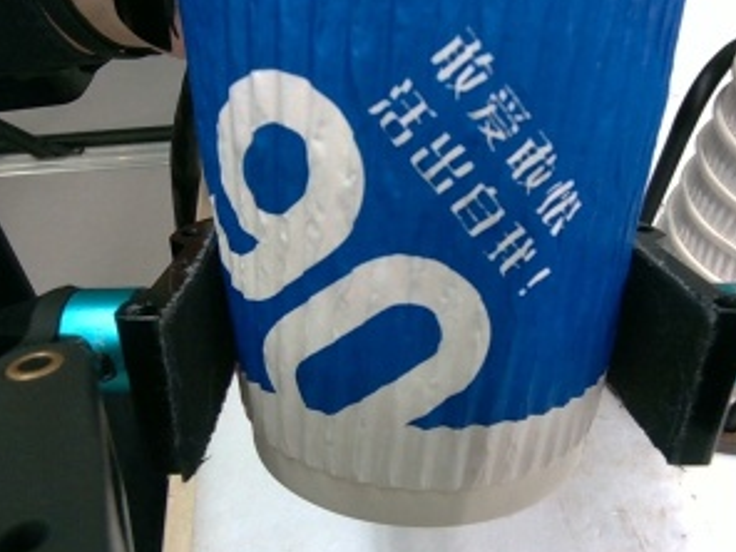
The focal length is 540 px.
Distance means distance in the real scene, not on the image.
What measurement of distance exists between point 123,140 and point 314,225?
1635mm

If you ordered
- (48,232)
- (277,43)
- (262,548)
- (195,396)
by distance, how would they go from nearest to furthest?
(277,43), (195,396), (262,548), (48,232)

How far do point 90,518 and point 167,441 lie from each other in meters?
0.029

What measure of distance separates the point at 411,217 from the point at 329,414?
33 mm

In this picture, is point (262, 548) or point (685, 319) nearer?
point (685, 319)

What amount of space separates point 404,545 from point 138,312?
0.529ft

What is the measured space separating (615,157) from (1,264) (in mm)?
523

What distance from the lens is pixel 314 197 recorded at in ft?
0.219

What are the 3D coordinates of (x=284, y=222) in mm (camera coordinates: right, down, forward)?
(-11, -7, 70)

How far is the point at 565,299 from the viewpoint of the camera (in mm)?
72

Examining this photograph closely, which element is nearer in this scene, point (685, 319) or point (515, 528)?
point (685, 319)

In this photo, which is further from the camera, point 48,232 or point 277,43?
point 48,232

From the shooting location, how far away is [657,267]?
0.081m

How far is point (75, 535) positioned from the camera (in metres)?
0.047

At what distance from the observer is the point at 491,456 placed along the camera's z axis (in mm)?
80

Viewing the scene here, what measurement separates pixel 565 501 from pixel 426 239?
17.9 centimetres

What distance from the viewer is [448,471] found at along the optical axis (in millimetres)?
80

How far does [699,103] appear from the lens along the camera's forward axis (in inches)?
6.70

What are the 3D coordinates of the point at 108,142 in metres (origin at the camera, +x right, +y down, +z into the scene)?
(-0.723, -0.371, 1.502)

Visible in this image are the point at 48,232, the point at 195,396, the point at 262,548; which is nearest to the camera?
the point at 195,396

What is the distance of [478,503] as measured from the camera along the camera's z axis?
0.272ft

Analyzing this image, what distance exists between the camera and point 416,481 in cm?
8.1

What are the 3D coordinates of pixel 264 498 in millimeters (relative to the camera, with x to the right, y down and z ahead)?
(-40, 87, 211)
